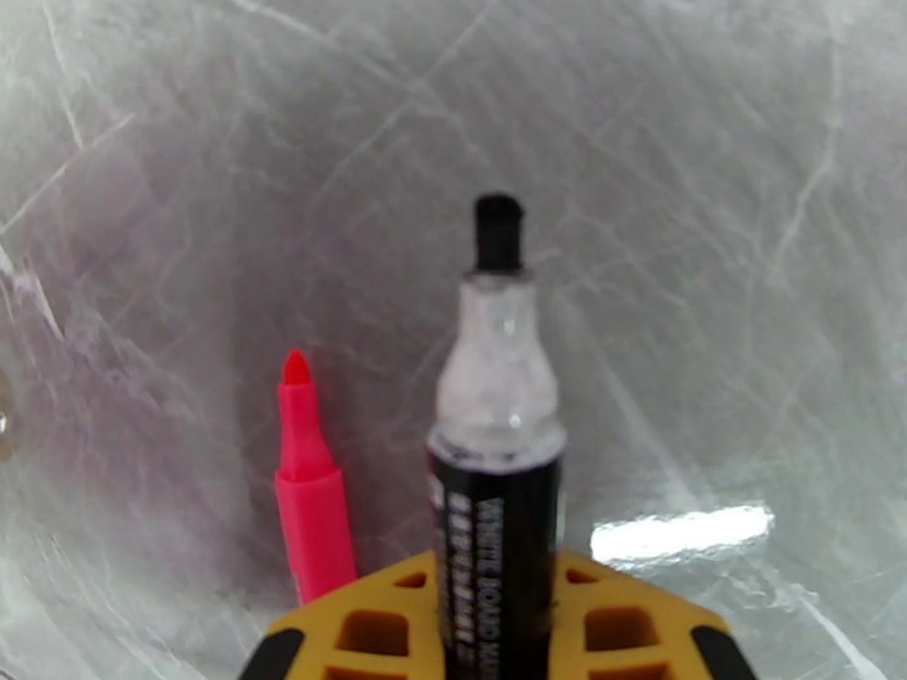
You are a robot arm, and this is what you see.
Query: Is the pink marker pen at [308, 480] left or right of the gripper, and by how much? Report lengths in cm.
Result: Left by 4.2 centimetres.
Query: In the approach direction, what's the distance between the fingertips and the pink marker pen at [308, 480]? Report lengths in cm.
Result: Approximately 1.6 centimetres.
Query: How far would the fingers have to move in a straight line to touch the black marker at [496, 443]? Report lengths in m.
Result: Approximately 0.053 metres.
